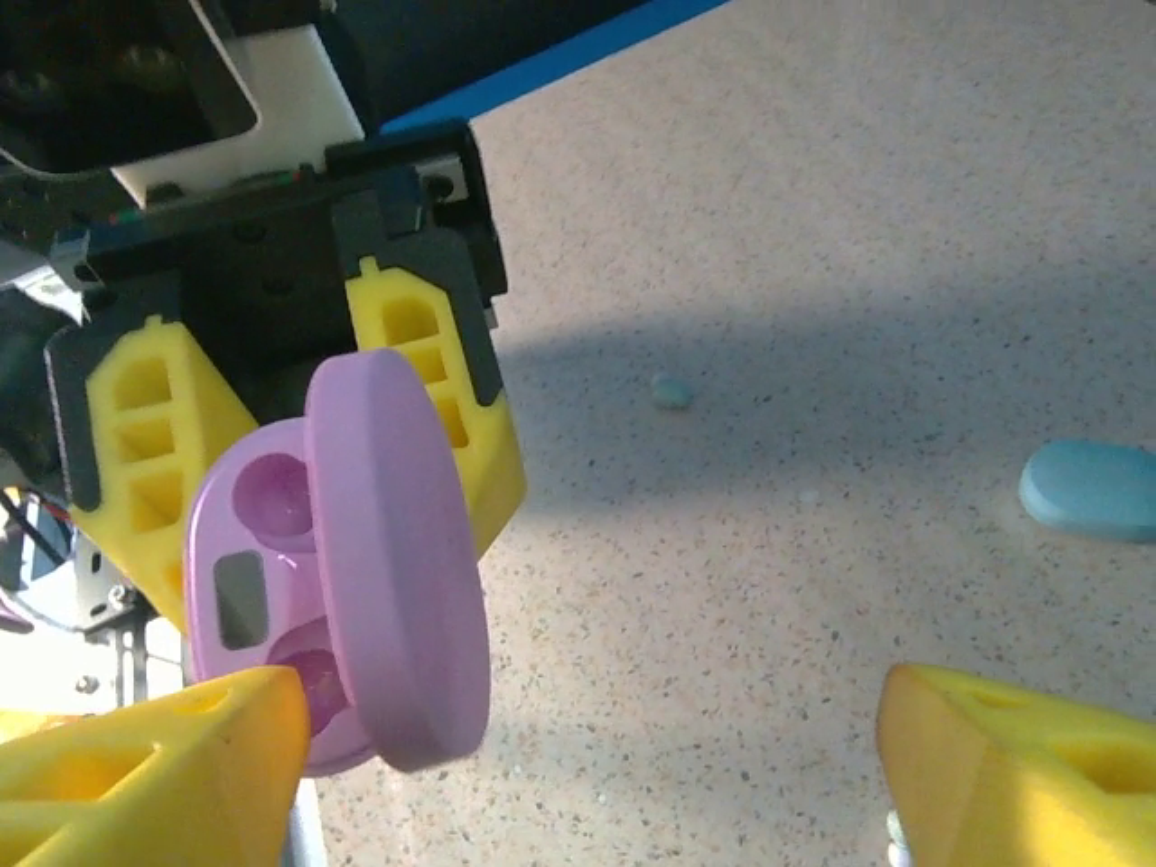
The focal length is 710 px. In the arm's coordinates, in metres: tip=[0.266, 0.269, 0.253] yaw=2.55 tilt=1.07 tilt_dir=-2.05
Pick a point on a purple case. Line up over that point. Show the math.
Purple case: at (331, 515)
Going straight down, the gripper lands at: (706, 849)
Offset right in the image: about -0.026 m
Offset up in the image: about 0.017 m
Image right, in the arm's axes = (cos(yaw), sin(yaw)) = (cos(2.55), sin(2.55)) = (-0.830, 0.558)
Image up, in the arm's axes = (-sin(yaw), cos(yaw)) = (-0.558, -0.830)
Move = offset right * image right + offset up * image up = -0.026 * (-0.830, 0.558) + 0.017 * (-0.558, -0.830) = (0.012, -0.029) m
Target = tip + move = (0.266, 0.269) + (0.012, -0.029) = (0.278, 0.240) m
Distance to move = sqrt(0.012^2 + (-0.029)^2) = 0.031 m
Lined up before the move (within 0.02 m)? 0.031 >= 0.02, so no
